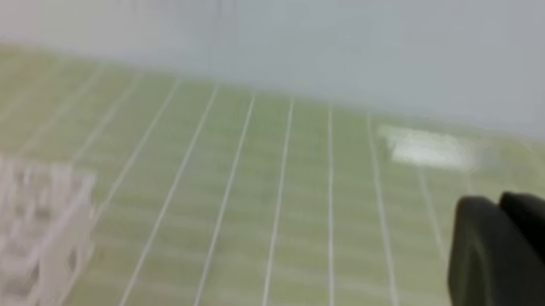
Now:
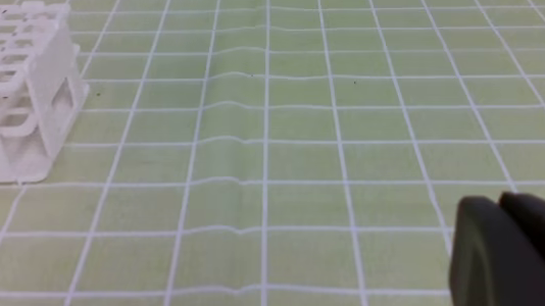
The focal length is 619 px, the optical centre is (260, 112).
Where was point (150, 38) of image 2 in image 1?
[162, 198]
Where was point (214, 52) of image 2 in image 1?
[221, 228]
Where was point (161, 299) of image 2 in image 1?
out of view
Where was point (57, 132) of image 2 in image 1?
[53, 302]
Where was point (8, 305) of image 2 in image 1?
out of view
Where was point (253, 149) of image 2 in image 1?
out of view
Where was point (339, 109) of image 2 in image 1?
out of view
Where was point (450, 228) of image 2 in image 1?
out of view
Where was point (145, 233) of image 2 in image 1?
out of view
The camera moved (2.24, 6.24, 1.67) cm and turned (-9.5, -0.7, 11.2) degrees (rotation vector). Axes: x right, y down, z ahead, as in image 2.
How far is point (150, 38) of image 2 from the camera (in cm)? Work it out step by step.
Same point in image 1: (162, 198)
Lens distortion: small
Without the rotation = (162, 198) rotated by (9.5, 0.7, -11.2) degrees = (179, 112)
Shift in y = 112 - 38 = 74 px
Pixels from centre = 112 - 112 = 0 px
Depth = (focal length * move down - pixels from centre * move ahead) / shift = (619 * 6.24 - 0 * 1.67) / 74 = (3862.56 - 0) / 74 = 3862.56 / 74 = 52.2 cm
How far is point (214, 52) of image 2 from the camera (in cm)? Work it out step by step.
Same point in image 1: (221, 228)
Lens distortion: small
Without the rotation = (221, 228) rotated by (9.5, 0.7, -11.2) degrees = (242, 129)
Shift in y = 129 - 52 = 77 px
Pixels from centre = 129 - 112 = 17 px
Depth = (focal length * move down - pixels from centre * move ahead) / shift = (619 * 6.24 - 17 * 1.67) / 77 = (3862.56 - 28.39) / 77 = 3834.17 / 77 = 49.8 cm
